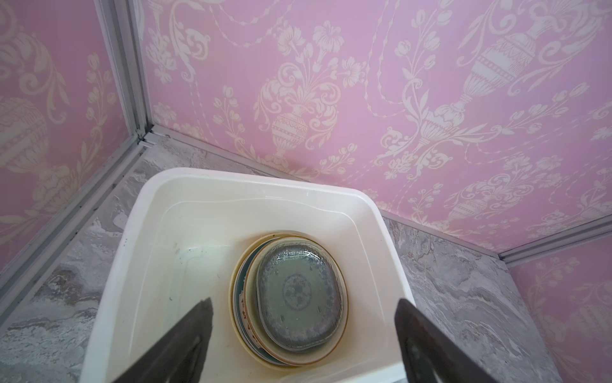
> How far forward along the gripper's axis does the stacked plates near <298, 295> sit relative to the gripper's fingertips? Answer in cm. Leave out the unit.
18.4
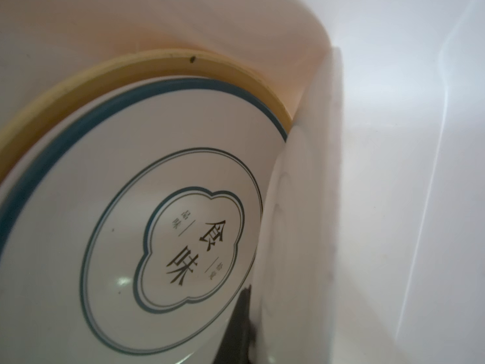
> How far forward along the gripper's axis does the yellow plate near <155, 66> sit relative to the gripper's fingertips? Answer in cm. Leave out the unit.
3.1
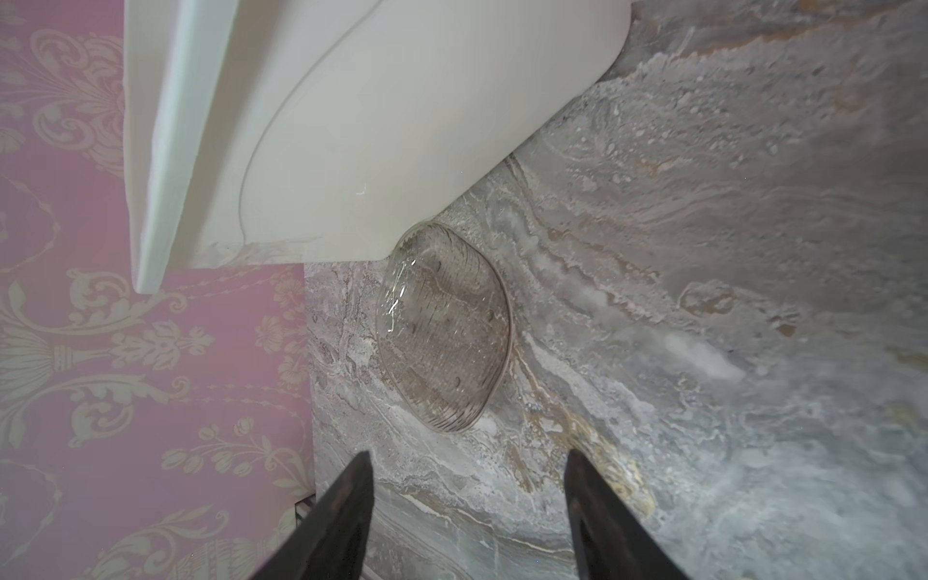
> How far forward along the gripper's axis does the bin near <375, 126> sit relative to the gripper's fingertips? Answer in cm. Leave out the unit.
10.9
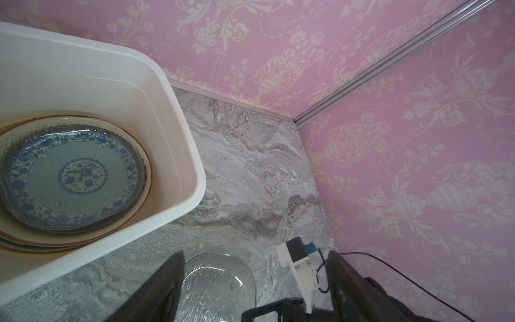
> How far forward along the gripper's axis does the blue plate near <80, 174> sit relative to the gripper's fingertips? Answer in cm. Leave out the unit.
17.3
